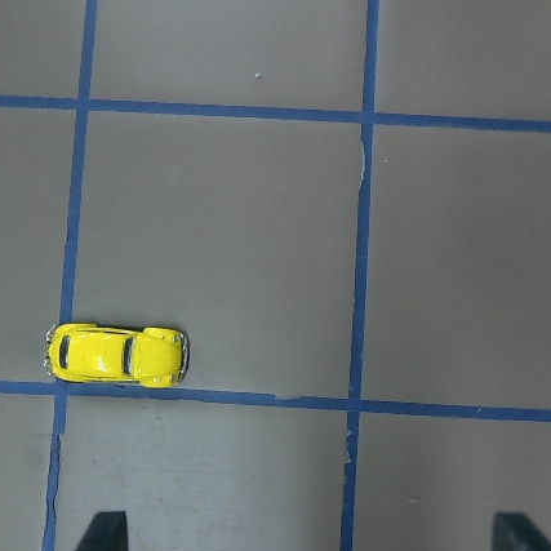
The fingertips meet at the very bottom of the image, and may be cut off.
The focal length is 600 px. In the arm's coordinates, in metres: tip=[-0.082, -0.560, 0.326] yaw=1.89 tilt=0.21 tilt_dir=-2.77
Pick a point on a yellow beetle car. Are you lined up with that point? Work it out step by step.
Yellow beetle car: pixel (84, 351)
Spot straight below the gripper: (283, 422)
Offset right in the picture ≈ -0.151 m
Offset up in the picture ≈ 0.059 m
Picture right, in the arm's axes = (cos(yaw), sin(yaw)) = (cos(1.89), sin(1.89)) = (-0.314, 0.949)
Picture up, in the arm's axes = (-sin(yaw), cos(yaw)) = (-0.949, -0.314)
Move = offset right × picture right + offset up × picture up = -0.151 × (-0.314, 0.949) + 0.059 × (-0.949, -0.314) = (-0.009, -0.162) m
New position = tip + move = (-0.082, -0.560) + (-0.009, -0.162) = (-0.091, -0.722) m
Distance to move = √((-0.009)² + (-0.162)²) = 0.162 m
Lined up (within 0.02 m)? 0.162 ≥ 0.02, so no
